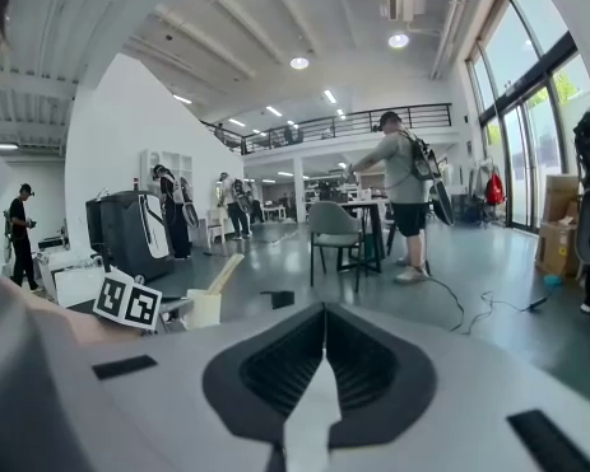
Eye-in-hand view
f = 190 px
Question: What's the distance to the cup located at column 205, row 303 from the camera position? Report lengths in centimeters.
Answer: Around 42.8 centimeters.

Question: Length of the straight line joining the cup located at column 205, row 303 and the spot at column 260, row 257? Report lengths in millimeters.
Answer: Around 2580 millimeters.

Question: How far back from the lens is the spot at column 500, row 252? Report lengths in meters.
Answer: Around 1.662 meters.

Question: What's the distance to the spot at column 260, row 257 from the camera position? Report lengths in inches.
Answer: Around 117.4 inches.

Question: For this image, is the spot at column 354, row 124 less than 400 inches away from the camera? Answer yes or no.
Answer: Yes.

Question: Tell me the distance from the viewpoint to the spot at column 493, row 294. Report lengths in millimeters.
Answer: Around 1022 millimeters.

